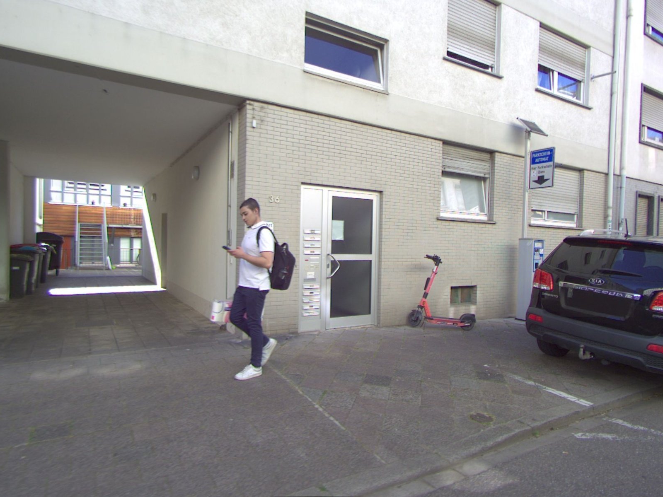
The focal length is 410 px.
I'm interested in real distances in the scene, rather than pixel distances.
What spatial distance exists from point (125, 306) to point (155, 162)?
4094mm

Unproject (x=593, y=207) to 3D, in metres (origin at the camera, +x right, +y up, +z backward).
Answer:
(6.57, 0.98, -10.47)

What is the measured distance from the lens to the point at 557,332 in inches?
190

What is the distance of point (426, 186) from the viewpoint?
24.3 ft

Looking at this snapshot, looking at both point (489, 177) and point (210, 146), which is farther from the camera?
point (489, 177)

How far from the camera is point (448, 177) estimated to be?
8.26m

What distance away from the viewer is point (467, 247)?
315 inches

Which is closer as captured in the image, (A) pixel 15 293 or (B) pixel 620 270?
(B) pixel 620 270

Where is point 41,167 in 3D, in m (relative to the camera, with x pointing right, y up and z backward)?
(-8.33, 2.24, -11.45)

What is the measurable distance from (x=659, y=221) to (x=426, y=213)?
9.63m

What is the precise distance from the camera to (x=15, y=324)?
593cm

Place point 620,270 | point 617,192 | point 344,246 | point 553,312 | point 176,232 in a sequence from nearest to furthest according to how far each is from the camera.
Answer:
point 620,270 → point 553,312 → point 344,246 → point 176,232 → point 617,192

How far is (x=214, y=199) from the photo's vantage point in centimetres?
665

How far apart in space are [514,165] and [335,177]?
4.51 metres

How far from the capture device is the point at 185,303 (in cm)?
828

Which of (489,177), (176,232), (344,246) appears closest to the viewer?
(344,246)

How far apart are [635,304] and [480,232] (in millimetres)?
4025

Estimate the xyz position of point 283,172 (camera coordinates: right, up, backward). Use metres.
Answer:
(-0.70, 1.05, -5.86)

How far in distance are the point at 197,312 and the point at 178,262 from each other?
6.58 ft

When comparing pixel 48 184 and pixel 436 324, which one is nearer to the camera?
pixel 436 324

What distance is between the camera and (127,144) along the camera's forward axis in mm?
8301

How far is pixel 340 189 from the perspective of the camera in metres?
6.47

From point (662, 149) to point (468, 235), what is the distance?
854cm
